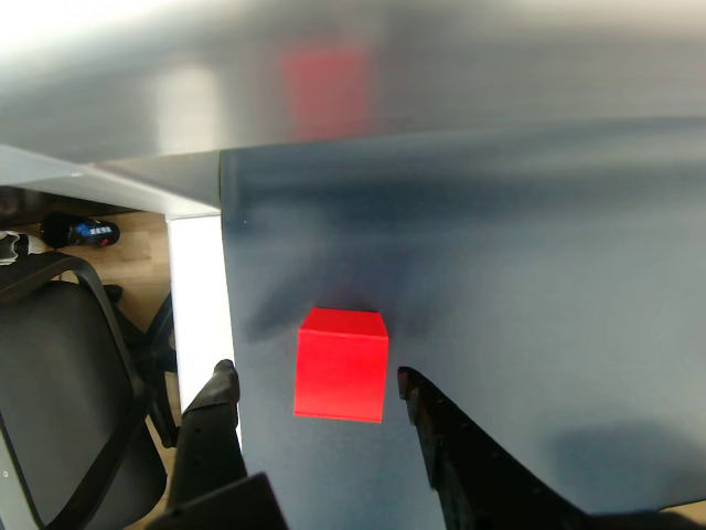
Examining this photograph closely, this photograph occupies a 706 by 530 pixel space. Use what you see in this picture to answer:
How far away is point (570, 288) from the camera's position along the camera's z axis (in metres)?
0.152

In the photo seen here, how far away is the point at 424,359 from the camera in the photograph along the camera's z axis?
15.8 cm

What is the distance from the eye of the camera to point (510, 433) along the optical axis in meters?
0.159

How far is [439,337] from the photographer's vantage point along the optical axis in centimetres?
15.7

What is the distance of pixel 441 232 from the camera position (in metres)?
0.154

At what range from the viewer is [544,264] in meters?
0.152

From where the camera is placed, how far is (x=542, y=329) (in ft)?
0.505

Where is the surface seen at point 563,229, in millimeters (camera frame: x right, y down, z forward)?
(121, -20, 150)

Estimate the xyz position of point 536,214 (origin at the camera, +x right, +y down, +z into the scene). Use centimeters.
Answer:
(10.6, -2.8, 15.0)

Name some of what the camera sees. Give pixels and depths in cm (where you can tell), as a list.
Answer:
- black chair [66,375]
- red cube [341,366]
- dark grey worktop [530,287]: 15.3 cm

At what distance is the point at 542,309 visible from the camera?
15.3 centimetres
